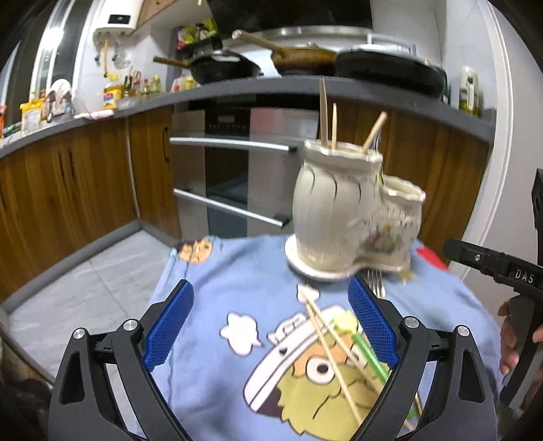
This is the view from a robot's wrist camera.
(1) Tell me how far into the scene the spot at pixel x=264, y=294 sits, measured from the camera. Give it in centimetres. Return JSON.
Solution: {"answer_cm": 22.1}
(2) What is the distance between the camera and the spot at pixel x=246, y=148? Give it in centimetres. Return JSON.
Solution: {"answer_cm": 54.4}
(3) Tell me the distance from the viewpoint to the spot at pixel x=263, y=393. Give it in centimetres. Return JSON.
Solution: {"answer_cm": 12.4}
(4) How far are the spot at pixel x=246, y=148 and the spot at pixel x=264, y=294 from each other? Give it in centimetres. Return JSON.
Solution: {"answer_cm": 43.4}
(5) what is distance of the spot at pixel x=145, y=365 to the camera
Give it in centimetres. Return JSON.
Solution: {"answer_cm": 5.0}
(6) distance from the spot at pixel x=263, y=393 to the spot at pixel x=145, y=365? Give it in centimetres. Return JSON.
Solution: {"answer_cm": 11.7}
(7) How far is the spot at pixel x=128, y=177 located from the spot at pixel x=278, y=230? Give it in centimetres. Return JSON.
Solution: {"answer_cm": 100.5}
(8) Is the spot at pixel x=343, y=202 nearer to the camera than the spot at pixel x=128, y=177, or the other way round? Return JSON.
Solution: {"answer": "spot at pixel x=343, y=202"}
